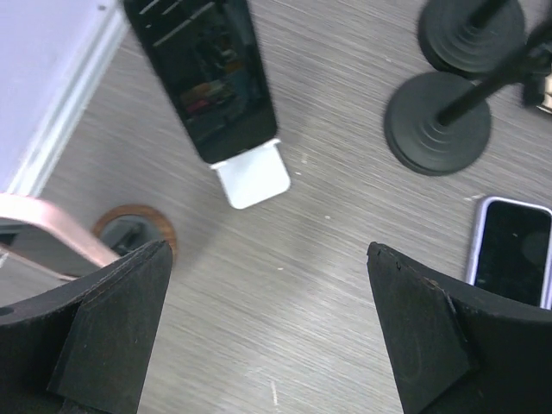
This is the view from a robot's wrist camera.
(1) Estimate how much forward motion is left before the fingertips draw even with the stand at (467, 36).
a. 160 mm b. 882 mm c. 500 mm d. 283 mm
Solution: d
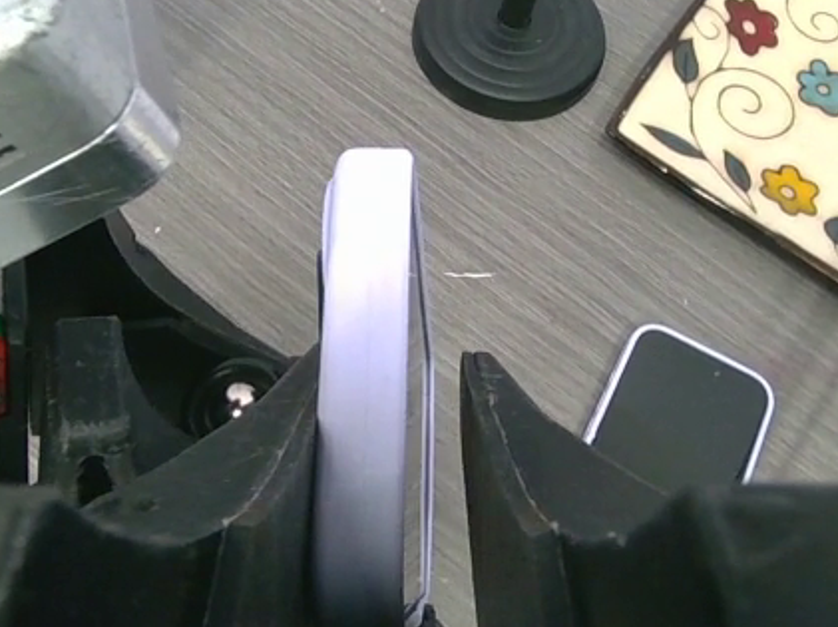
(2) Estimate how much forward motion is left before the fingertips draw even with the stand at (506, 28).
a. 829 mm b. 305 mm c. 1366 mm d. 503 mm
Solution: b
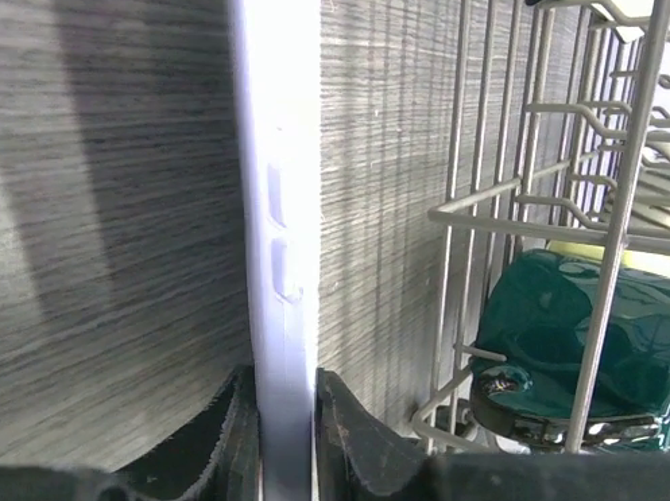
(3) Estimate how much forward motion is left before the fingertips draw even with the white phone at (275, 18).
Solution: 5 mm
